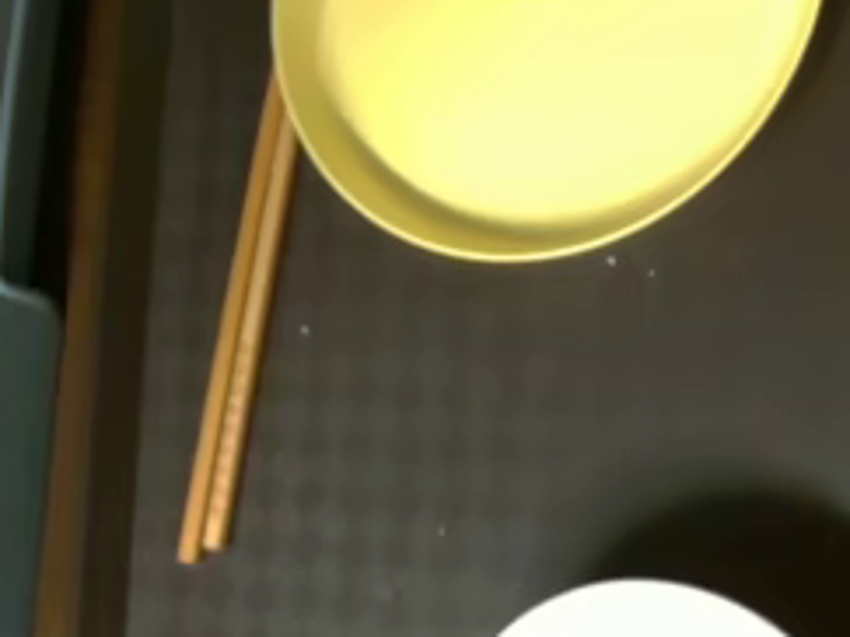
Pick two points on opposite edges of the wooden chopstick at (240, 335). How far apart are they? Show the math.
Real span ≈ 15.8 cm
Edges: (200, 554), (283, 106)
Span in the image = √((283 − 200)² + (554 − 106)²) = 456 px
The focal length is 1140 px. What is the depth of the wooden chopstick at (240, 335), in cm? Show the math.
Distance from the camera = focal length × real span / span in the image = 1140 × 15.8 / 456 = 39.5 cm
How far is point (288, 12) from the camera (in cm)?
38.4
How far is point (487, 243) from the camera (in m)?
0.358
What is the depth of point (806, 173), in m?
0.333
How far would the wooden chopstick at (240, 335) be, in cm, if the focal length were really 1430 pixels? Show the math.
Distance from the camera = focal length × real span / span in the image = 1430 × 15.8 / 456 = 49.5 cm
